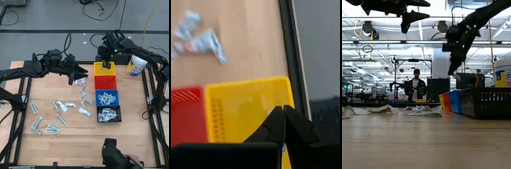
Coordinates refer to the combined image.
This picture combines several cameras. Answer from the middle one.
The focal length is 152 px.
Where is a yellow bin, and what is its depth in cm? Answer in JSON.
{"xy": [243, 108], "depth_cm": 25.0}
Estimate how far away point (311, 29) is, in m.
1.238
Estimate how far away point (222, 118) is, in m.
0.241
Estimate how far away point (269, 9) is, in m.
0.289
